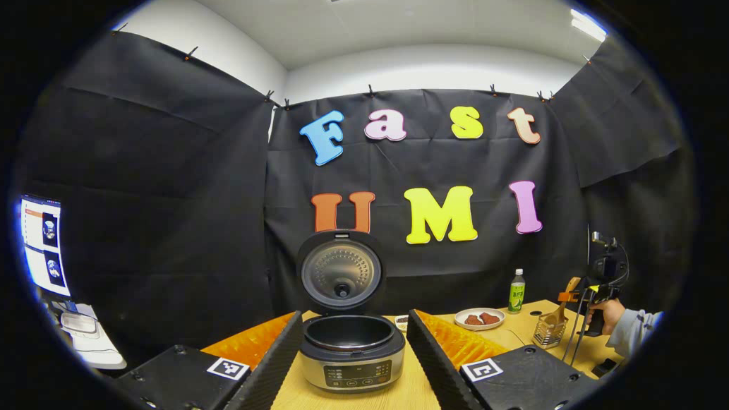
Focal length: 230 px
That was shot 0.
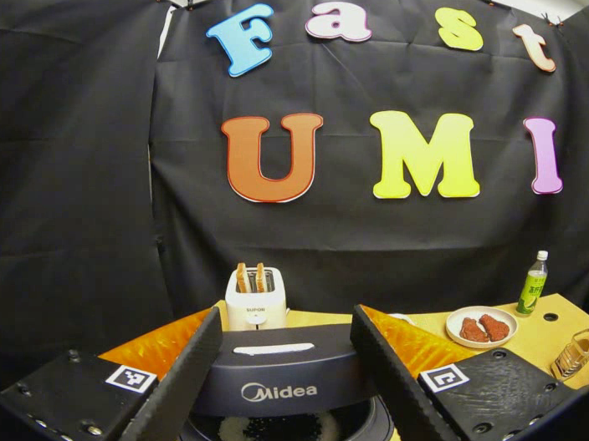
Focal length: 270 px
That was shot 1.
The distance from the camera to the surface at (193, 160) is 777 mm.
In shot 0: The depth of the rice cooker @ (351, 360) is 288 mm.
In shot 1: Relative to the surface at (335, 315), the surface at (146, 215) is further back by 132 mm.
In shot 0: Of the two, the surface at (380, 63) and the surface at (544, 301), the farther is the surface at (380, 63).
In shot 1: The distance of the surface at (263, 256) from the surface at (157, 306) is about 474 mm.
